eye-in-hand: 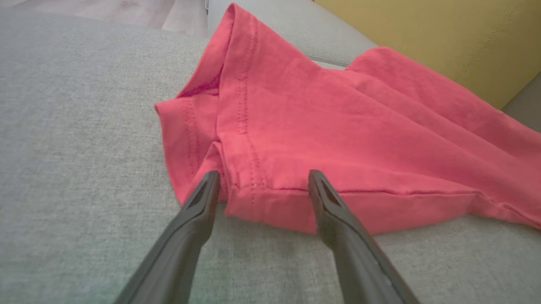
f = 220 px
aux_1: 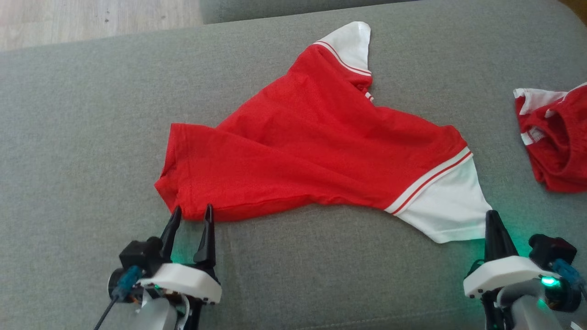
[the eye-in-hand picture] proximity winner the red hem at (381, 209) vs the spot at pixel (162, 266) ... spot at pixel (162, 266)
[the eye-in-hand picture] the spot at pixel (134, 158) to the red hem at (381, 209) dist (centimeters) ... 14.1
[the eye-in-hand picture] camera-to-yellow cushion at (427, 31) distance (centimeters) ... 68.7
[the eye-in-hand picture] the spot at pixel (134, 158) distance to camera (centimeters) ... 11.9
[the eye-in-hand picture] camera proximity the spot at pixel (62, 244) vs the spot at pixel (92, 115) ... spot at pixel (62, 244)
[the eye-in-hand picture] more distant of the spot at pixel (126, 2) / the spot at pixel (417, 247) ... spot at pixel (126, 2)
